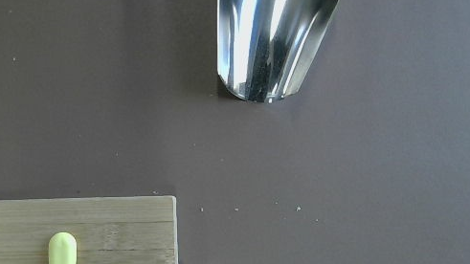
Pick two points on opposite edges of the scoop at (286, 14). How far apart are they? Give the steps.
Real span ≈ 9.0 cm
Edge pixels: (218, 13), (331, 16)
Span in pixels = √((331 - 218)² + (16 - 13)²) = 113 px
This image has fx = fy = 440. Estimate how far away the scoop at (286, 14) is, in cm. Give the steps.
Depth = focal length · real span / span in pixels = 440 · 9.0 / 113 = 35.0 cm
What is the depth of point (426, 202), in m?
0.367
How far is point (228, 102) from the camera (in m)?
0.377
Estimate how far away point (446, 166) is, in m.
0.367
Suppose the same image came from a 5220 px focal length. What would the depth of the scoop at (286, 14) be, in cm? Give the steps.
Depth = focal length · real span / span in pixels = 5220 · 9.0 / 113 = 415.8 cm
